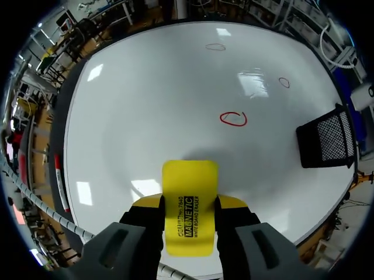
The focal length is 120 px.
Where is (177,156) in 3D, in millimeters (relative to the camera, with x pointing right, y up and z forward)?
(-16, -18, 156)

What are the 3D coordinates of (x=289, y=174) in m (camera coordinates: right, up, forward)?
(0.155, -0.050, 0.140)

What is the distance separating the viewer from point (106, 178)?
0.155m

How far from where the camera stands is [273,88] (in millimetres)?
169

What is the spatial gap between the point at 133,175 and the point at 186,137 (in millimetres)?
91

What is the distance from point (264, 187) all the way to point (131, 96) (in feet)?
0.815

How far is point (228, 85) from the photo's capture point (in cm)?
17.2

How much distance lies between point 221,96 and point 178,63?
3.89 inches

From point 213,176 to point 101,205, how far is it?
19.2 cm

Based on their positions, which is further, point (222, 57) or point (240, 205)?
point (222, 57)

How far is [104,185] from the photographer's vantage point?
153mm

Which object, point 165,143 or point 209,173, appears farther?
point 165,143

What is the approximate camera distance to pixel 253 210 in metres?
0.135

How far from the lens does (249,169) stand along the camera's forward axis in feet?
0.482

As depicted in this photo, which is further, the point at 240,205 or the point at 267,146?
the point at 267,146

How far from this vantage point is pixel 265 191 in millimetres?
139

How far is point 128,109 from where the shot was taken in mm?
174

